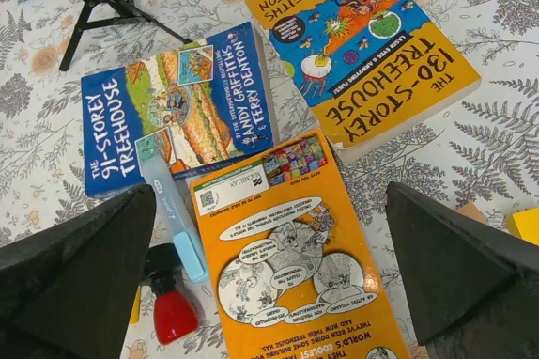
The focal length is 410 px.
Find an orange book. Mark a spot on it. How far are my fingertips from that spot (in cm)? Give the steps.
Where the fingertips would meet: at (269, 193), depth ≈ 14.9 cm
Orange book: at (292, 260), depth ≈ 31.7 cm
Forward = object depth − fingertip depth = 31.7 − 14.9 = 16.8 cm
Right of the fingertips ≈ 1.7 cm
Down from the fingertips ≈ 7.4 cm
Distance = √(forward² + right² + down²) = √(16.8² + 1.7² + 7.4²) = 18.4 cm
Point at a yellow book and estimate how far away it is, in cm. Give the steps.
Location: (362, 43)
Opposite edges: (295, 83), (419, 8)
Size in the image = √((419 − 295)² + (83 − 8)²) = 145 px
Actual size ≈ 12.8 cm
Distance = focal length × actual size ÷ size in the image = 410 × 12.8 ÷ 145 = 36.2 cm
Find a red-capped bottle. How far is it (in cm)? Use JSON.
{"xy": [172, 307], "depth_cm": 32.7}
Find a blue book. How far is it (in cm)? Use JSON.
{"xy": [170, 105], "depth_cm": 39.7}
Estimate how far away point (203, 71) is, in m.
0.40
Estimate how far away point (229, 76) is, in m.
0.39
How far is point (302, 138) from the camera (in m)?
0.34
